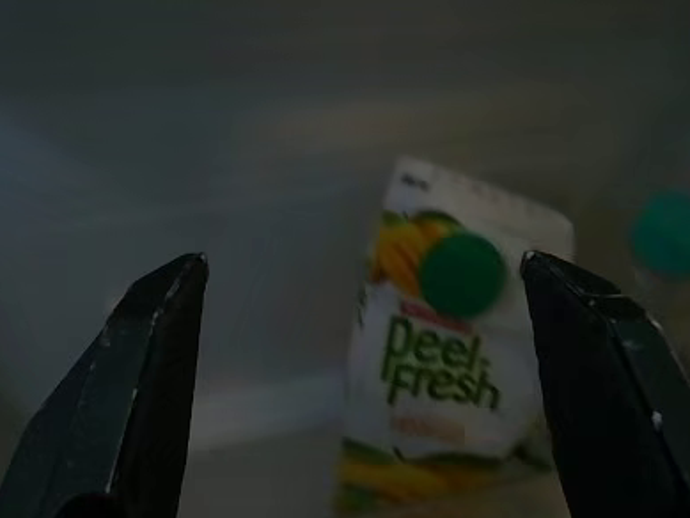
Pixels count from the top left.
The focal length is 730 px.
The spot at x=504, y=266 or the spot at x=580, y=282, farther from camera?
The more distant is the spot at x=504, y=266.
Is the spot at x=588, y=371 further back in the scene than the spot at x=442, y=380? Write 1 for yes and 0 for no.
0
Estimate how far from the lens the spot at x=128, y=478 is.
Approximately 2.8 in.
